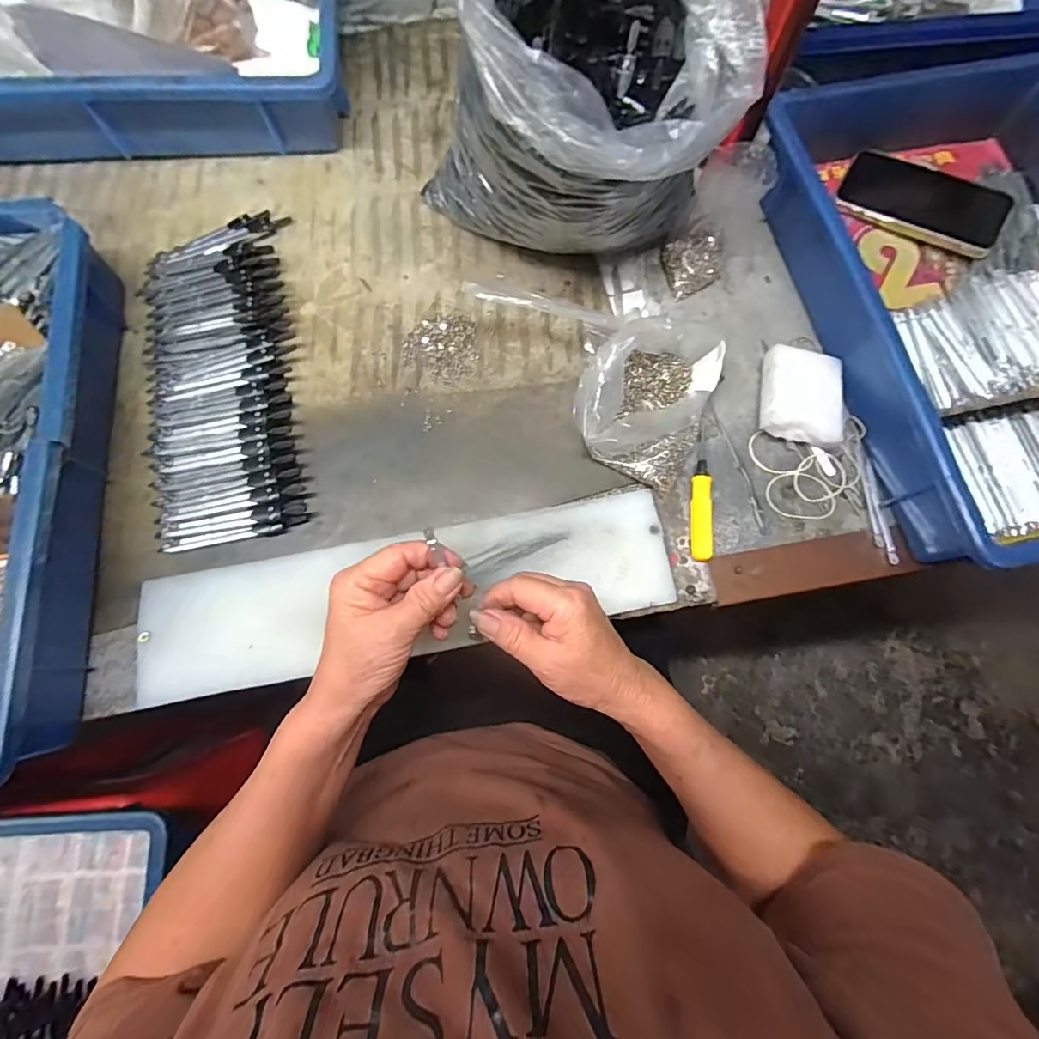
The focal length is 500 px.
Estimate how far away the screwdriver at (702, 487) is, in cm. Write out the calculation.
Edge pixels: (701, 427), (700, 562)
Real span across the view ≈ 11.3 cm
Span in the image = sqrt((701 - 700)^2 + (562 - 427)^2) = 135 px
Depth = focal length * real span / span in the image = 500 * 11.3 / 135 = 41.9 cm
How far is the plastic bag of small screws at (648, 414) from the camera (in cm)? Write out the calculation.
Edge pixels: (696, 323), (637, 482)
Real span across the view ≈ 14.0 cm
Span in the image = sqrt((696 - 637)^2 + (482 - 323)^2) = 170 px
Depth = focal length * real span / span in the image = 500 * 14.0 / 170 = 41.2 cm
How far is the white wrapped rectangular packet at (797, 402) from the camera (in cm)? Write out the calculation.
Edge pixels: (802, 348), (802, 443)
Real span across the view ≈ 8.2 cm
Span in the image = 443 - 348 = 95 px
Depth = focal length * real span / span in the image = 500 * 8.2 / 95 = 43.2 cm
